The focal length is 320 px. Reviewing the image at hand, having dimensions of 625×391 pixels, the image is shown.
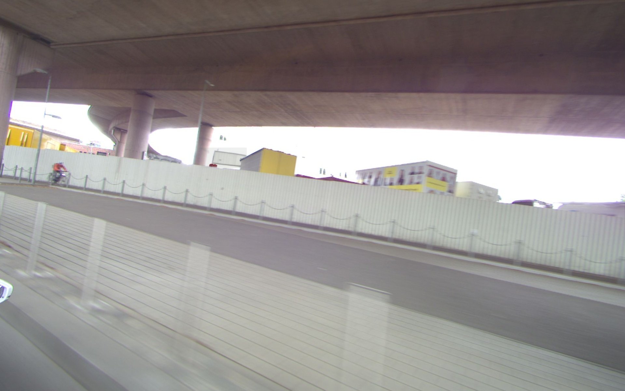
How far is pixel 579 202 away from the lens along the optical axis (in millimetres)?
19989

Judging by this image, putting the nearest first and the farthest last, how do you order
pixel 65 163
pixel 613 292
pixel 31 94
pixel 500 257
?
1. pixel 613 292
2. pixel 500 257
3. pixel 65 163
4. pixel 31 94

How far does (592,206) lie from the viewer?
19586 millimetres

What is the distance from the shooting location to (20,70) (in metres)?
22.1

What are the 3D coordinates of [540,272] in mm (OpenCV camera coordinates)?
(7804, 2258, 11052)

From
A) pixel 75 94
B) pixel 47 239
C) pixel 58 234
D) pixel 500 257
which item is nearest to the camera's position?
pixel 47 239

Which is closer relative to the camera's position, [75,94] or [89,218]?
[89,218]

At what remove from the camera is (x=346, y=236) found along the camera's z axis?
44.0 feet

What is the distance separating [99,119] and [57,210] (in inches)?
2722

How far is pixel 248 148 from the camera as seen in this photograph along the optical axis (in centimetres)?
7380

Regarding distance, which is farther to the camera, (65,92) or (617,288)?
(65,92)

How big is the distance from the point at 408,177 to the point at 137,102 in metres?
28.1

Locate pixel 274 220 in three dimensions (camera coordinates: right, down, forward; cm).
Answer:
(-210, 85, 1736)

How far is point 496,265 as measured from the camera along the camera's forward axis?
11.5 m

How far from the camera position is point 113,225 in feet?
30.7

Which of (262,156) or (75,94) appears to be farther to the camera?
(75,94)

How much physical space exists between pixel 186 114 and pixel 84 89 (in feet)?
36.4

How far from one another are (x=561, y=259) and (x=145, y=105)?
35.6m

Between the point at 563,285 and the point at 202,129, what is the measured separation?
39.4m

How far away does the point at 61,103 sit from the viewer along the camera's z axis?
46.8 meters

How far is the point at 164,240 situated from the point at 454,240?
13271 mm

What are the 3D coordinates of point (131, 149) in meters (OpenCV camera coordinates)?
(-18.26, -5.31, 32.17)

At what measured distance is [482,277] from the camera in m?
8.99
